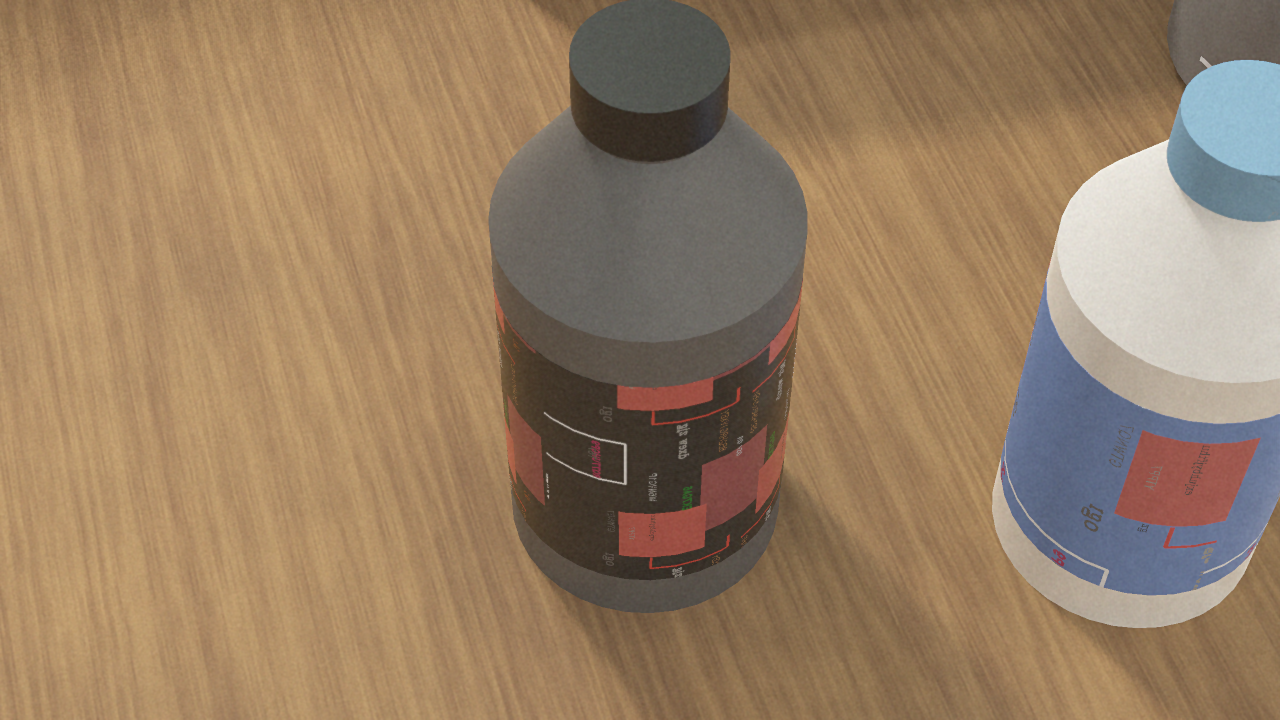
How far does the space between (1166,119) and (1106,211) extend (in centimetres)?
17.6

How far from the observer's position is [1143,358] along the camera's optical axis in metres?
0.407

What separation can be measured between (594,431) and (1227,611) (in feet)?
0.536

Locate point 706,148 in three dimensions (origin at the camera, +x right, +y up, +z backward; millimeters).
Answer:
(13, 40, -391)

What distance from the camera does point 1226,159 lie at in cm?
38.2

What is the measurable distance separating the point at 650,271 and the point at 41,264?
0.721 feet

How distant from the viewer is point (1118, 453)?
16.99 inches

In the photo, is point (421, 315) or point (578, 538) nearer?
point (578, 538)

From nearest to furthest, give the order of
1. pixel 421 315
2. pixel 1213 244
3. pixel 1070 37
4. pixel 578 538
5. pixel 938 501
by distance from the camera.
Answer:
pixel 1213 244
pixel 578 538
pixel 938 501
pixel 421 315
pixel 1070 37

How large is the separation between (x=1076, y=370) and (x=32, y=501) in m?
0.251

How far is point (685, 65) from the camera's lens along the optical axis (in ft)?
1.251

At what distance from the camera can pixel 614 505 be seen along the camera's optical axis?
0.447 metres

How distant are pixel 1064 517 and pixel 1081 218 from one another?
0.244 feet

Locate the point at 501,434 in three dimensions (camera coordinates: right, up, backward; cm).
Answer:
(-3.4, -1.8, -51.3)

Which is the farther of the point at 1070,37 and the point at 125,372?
the point at 1070,37

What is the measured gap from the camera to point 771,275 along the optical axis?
406 mm

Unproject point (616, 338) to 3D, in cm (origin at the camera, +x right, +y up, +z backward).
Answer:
(-0.5, 0.4, -40.0)

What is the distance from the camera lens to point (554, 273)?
40.1cm

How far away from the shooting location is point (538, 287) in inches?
15.90

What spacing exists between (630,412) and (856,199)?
0.536 ft

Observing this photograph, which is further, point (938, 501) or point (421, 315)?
point (421, 315)

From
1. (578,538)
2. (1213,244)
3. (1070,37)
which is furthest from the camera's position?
(1070,37)

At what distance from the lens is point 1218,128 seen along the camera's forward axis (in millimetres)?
387
